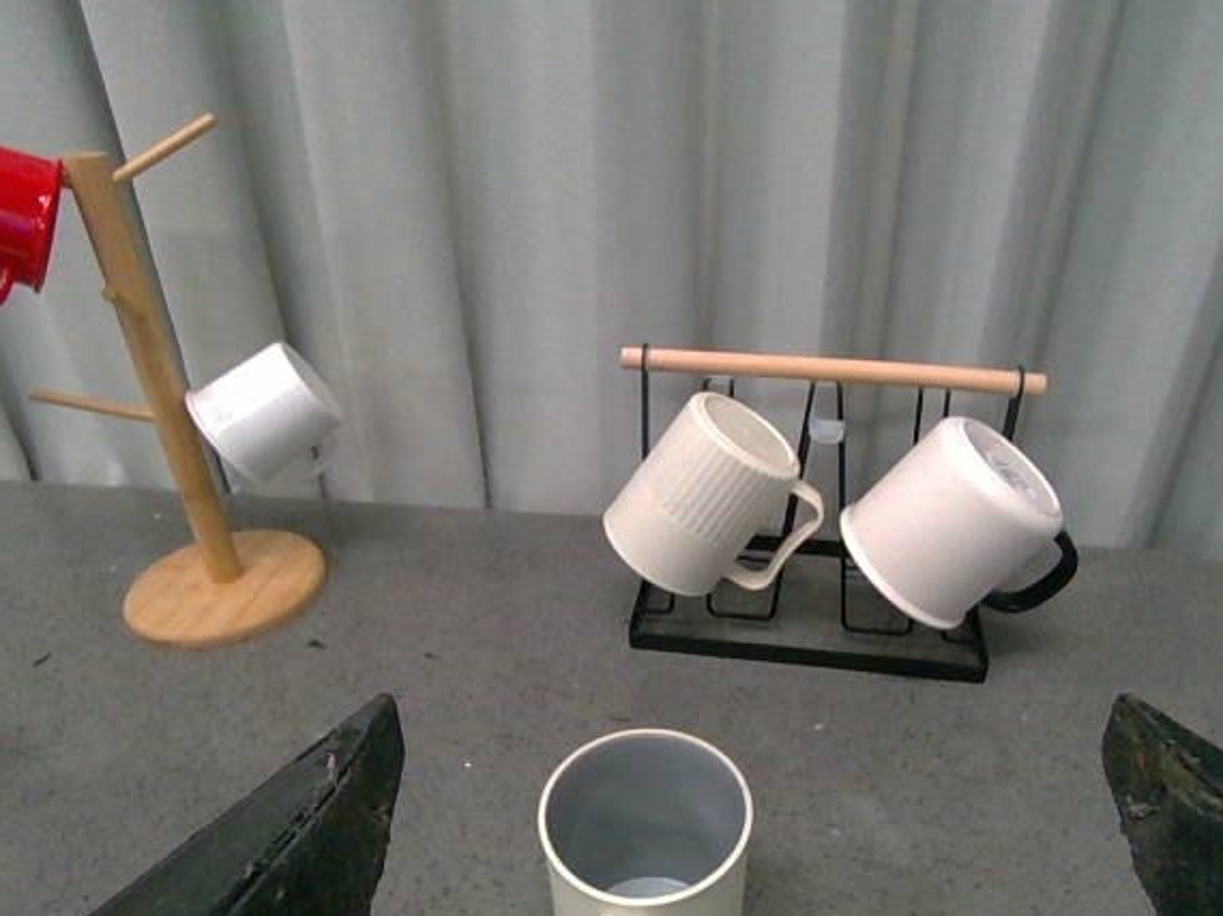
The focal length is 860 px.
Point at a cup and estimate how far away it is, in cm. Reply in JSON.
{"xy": [644, 869], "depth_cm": 40.2}
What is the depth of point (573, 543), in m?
0.661
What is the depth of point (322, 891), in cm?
8.0
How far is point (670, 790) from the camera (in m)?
0.372
